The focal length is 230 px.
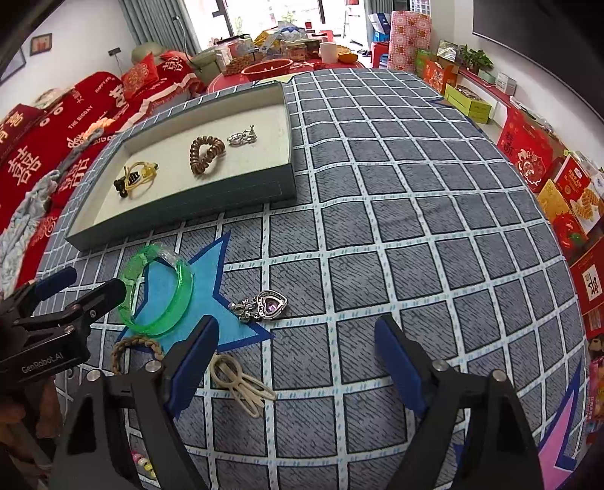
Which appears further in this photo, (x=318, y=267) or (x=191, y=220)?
(x=191, y=220)

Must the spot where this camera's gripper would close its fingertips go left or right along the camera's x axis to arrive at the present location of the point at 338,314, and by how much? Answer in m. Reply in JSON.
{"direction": "right", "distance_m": 0.024}

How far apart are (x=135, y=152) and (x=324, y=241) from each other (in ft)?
1.232

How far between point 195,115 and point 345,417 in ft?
1.291

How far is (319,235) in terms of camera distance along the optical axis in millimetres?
163

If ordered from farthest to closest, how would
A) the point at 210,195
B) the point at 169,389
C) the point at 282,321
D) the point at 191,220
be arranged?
the point at 191,220 → the point at 210,195 → the point at 282,321 → the point at 169,389

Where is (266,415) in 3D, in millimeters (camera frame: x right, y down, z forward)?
(-17, 90, 109)

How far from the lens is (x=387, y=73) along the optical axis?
0.325 m

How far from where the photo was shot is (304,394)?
113 mm

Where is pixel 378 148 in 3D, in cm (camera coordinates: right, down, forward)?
(8.3, -10.9, 20.3)

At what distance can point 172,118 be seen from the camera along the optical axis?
27.6cm

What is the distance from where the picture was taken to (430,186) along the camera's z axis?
170 millimetres

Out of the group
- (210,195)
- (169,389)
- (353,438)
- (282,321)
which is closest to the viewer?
(169,389)

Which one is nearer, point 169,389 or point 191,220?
point 169,389

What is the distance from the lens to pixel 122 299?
5.28 inches

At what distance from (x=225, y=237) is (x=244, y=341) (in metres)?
0.082

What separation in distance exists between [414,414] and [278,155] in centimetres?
23.9

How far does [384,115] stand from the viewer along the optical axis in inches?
9.28

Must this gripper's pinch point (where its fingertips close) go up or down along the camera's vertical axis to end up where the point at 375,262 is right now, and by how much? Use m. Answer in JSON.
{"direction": "up", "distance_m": 0.034}

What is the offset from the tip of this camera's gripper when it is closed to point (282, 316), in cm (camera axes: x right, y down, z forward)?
(-0.9, -0.1, 0.9)

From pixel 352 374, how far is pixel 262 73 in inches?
31.57

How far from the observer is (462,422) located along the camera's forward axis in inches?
3.30

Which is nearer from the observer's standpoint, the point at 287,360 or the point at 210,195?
the point at 287,360

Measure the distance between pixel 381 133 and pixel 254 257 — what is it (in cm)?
19.0

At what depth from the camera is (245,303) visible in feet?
0.474

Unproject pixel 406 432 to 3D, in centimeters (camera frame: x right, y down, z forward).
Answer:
(6.1, 9.7, 9.1)

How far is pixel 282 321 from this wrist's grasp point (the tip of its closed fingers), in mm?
12
